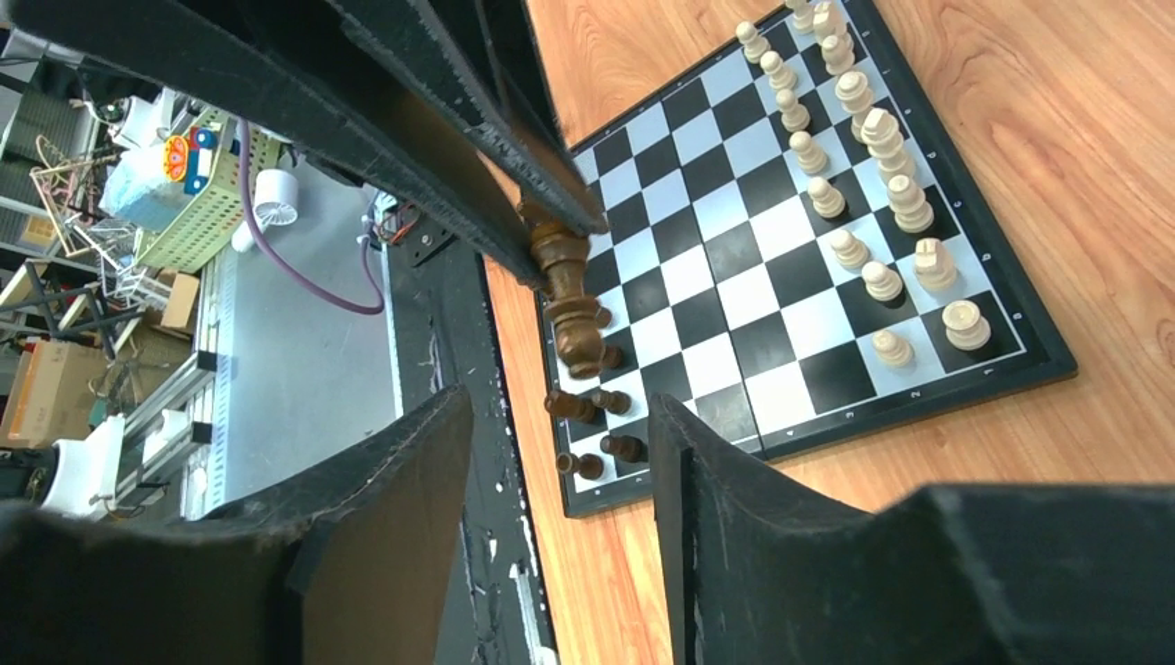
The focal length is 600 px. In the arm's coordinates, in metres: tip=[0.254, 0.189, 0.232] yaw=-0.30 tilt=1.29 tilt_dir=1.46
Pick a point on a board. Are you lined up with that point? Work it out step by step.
Board: pixel (744, 324)
Spot straight below the gripper: (797, 476)
Error right in the picture ≈ -0.019 m
Error up in the picture ≈ 0.088 m
Picture right, in the arm's axes = (cos(yaw), sin(yaw)) = (cos(-0.30), sin(-0.30)) = (0.955, -0.296)
Picture up, in the arm's axes = (-sin(yaw), cos(yaw)) = (0.296, 0.955)
Move = error right × picture right + error up × picture up = -0.019 × (0.955, -0.296) + 0.088 × (0.296, 0.955) = (0.008, 0.090) m
New position = tip + move = (0.254, 0.189) + (0.008, 0.090) = (0.262, 0.279) m
Length of the move = √(0.008² + 0.090²) = 0.090 m
Lined up (within 0.02 m)? 0.090 ≥ 0.02, so no
